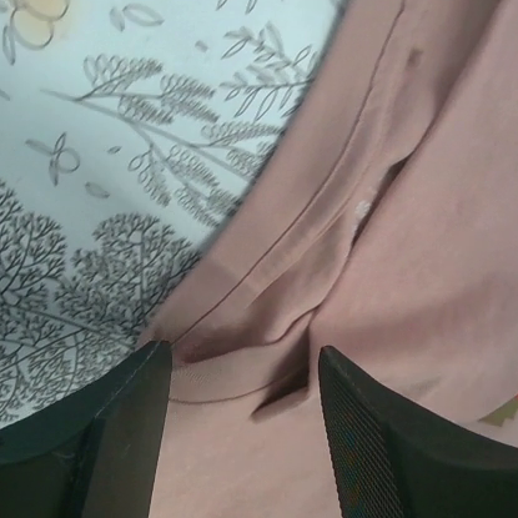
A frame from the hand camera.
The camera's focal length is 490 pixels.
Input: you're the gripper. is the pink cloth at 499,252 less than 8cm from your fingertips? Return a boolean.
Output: false
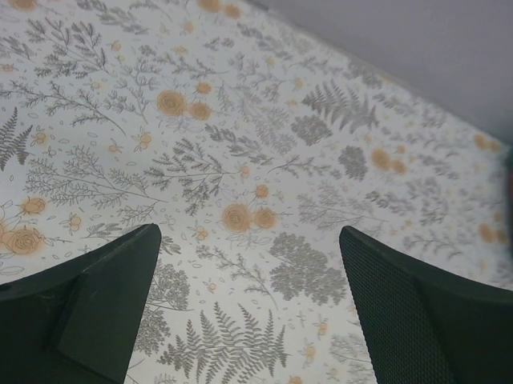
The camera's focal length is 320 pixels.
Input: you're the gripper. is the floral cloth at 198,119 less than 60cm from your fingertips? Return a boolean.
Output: true
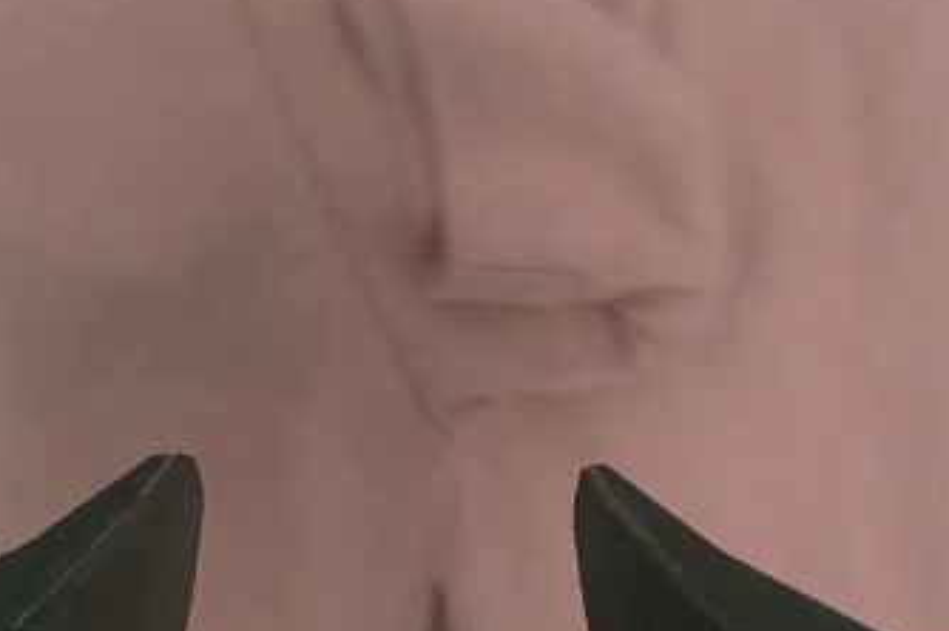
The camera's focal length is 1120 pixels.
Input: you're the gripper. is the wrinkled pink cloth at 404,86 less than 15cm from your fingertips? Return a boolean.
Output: true
